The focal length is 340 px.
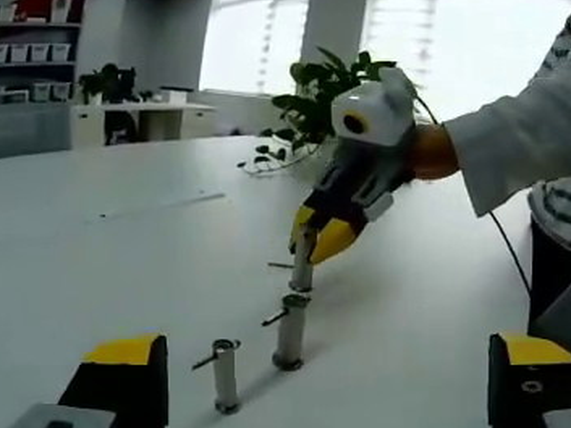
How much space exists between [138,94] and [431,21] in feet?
10.740

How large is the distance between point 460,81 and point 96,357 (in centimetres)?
265.6

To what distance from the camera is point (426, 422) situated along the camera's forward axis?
0.681 ft

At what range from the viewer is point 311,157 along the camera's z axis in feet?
3.551

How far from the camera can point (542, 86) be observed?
275 millimetres

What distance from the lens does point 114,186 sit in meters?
0.654

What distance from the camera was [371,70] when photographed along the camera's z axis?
86.2 cm

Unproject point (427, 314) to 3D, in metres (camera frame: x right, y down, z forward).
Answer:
(0.157, 0.116, 0.350)

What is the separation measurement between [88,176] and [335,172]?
0.618 metres

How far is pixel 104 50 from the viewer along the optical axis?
434.3cm

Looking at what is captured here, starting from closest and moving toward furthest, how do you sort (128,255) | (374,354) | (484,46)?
(374,354)
(128,255)
(484,46)

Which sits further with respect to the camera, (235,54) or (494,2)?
(235,54)

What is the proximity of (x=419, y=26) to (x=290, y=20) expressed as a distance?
1.457 m

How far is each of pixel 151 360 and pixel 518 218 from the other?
913mm

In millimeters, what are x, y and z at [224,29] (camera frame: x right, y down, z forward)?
(-833, -2303, 3829)

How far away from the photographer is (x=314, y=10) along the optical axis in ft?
9.297

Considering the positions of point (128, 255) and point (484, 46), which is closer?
point (128, 255)

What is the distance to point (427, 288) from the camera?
403 mm

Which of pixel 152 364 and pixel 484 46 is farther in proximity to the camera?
pixel 484 46

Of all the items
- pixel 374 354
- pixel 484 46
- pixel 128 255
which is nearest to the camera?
pixel 374 354

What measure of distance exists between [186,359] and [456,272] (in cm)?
38.2

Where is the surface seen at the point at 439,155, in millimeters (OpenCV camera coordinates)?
(158, -59, 323)

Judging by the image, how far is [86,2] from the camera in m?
3.817
